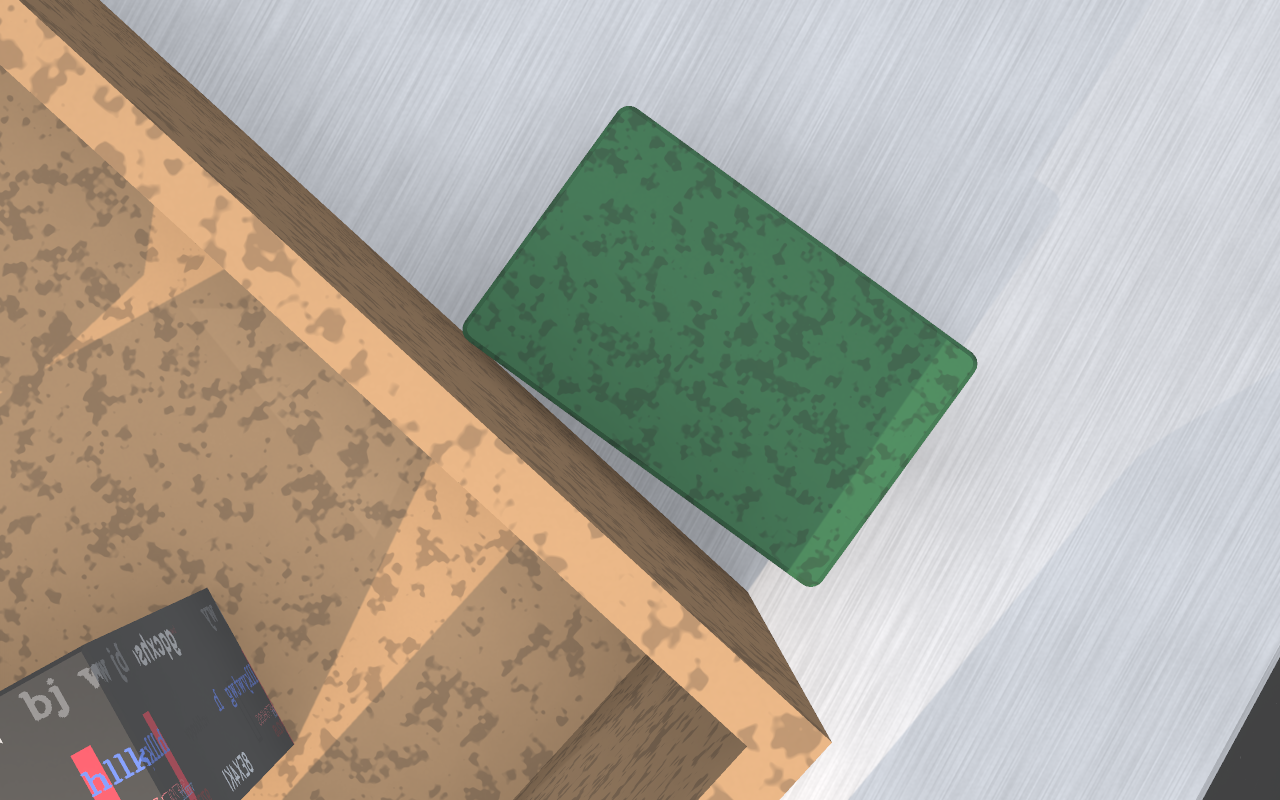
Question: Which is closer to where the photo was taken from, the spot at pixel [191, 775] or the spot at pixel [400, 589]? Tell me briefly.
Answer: Looks like the spot at pixel [191, 775].

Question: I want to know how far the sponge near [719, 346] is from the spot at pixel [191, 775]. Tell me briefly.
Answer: About 4.9 in, straight-line.

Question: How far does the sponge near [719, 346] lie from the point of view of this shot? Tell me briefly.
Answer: I'd estimate 14.1 in.

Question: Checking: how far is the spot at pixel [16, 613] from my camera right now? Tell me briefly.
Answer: That's 15.5 in.

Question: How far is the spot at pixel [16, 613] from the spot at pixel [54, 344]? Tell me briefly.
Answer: Estimated: 2.3 in.

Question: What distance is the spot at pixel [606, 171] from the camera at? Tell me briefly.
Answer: It's about 14.1 in away.

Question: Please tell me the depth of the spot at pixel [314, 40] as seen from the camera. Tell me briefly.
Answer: Looks like 15.6 in.

